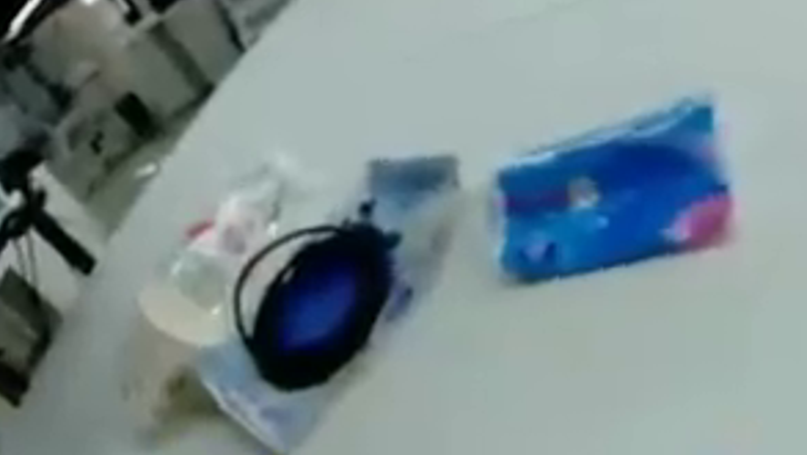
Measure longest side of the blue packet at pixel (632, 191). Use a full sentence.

Physically, the blue packet at pixel (632, 191) is about 4.9 inches in length.

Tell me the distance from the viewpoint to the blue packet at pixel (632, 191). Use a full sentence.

In camera coordinates, the blue packet at pixel (632, 191) has a depth of 12.1 inches.

